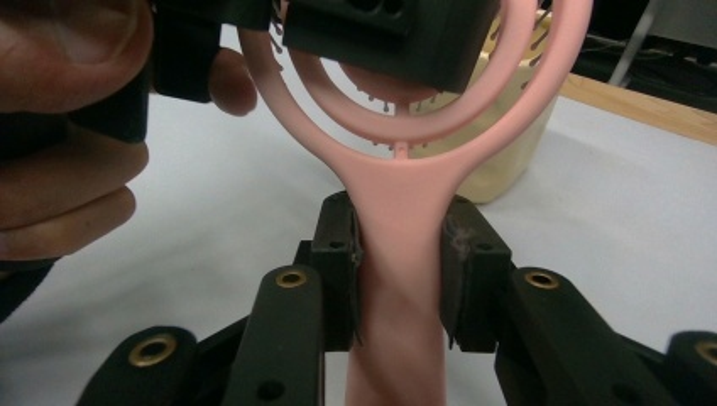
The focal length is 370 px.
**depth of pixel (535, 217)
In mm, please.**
258 mm or so.

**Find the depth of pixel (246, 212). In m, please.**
Somewhere near 0.27 m.

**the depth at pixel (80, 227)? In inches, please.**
The depth is 5 in.

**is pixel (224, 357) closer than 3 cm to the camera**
no

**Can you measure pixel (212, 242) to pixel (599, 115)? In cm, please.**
35 cm

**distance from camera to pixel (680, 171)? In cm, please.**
It's roughly 29 cm from the lens.

